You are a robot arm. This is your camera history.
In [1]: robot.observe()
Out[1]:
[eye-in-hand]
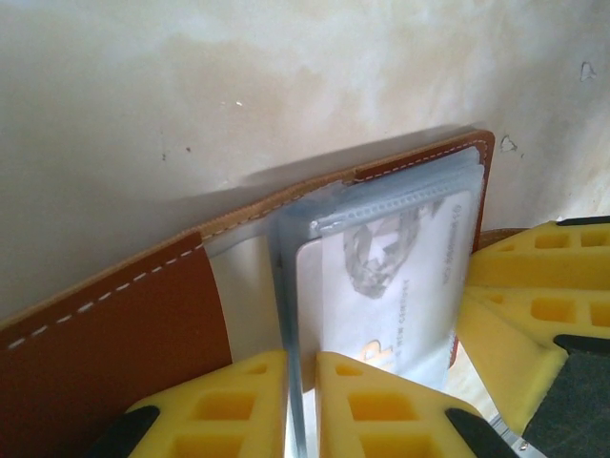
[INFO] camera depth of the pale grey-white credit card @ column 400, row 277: 9.6 cm.
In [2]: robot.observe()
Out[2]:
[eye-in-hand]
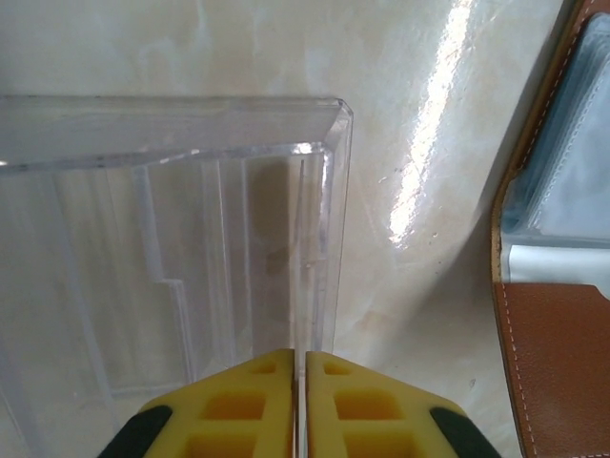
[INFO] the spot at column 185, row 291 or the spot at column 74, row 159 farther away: The spot at column 185, row 291.
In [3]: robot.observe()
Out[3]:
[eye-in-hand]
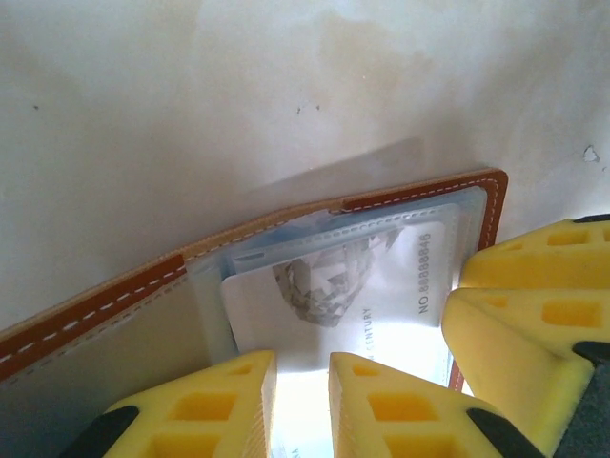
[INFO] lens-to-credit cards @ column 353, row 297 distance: 9.6 cm.
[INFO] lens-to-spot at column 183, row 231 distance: 8.3 cm.
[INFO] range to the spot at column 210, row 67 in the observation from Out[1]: 6.7 cm.
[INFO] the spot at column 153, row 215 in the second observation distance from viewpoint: 11.4 cm.
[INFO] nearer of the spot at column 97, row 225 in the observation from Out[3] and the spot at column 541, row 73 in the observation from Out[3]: The spot at column 97, row 225 in the observation from Out[3].
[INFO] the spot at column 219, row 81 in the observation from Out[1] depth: 6.8 cm.
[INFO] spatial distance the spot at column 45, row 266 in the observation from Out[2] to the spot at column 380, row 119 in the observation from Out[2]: 11.4 cm.
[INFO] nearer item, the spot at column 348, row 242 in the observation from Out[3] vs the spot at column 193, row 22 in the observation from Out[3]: The spot at column 193, row 22 in the observation from Out[3].
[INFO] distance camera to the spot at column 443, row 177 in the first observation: 9.4 cm.
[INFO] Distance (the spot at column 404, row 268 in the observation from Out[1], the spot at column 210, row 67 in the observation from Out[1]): 6.4 cm.
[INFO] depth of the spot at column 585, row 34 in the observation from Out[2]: 10.7 cm.
